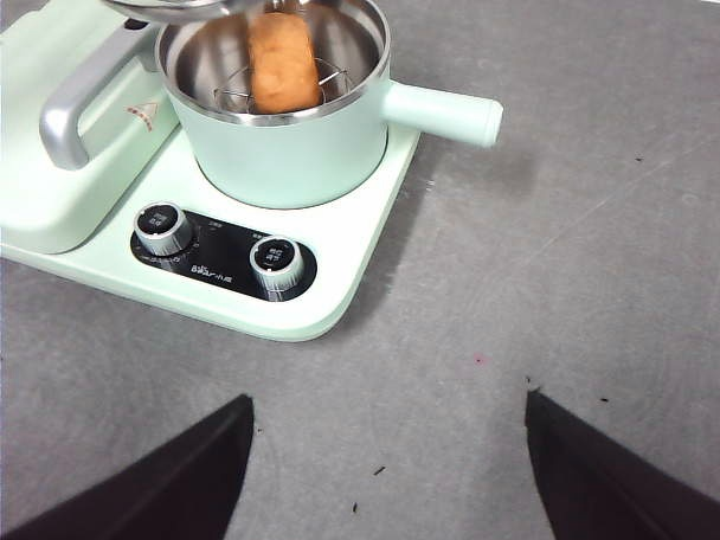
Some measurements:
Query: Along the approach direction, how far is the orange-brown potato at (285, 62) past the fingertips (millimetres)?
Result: To be level with the orange-brown potato at (285, 62), the gripper must still advance 278 mm.
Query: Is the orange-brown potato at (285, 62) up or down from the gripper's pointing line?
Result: In gripper coordinates, pointing straight at the orange-brown potato at (285, 62) requires the gripper to move up.
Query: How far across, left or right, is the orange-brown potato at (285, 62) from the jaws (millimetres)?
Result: The lateral offset of the orange-brown potato at (285, 62) from the gripper fingertips is 68 mm left.
